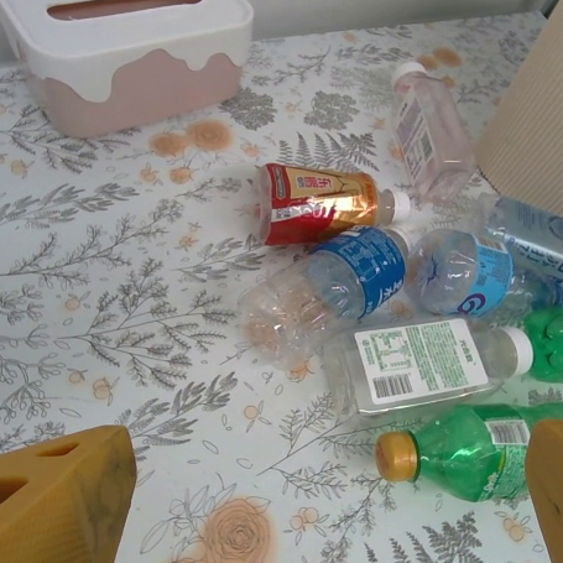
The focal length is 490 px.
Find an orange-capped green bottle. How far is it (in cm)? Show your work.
Location: (474, 446)
Opposite edges: (480, 406), (483, 500)
Size in pixels = sqrt((483 - 480)^2 + (500 - 406)^2) = 94 px
Actual size: about 5.9 cm
Depth = focal length * actual size / size in pixels = 490 * 5.9 / 94 = 30.8 cm
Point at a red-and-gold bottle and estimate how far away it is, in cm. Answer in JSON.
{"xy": [316, 202], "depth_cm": 38.0}
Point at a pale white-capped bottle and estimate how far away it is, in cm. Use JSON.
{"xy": [428, 130], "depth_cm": 45.6}
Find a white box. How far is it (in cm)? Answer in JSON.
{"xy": [121, 43], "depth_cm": 37.2}
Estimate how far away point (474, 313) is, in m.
0.38
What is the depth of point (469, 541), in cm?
33.2
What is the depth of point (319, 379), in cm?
36.5
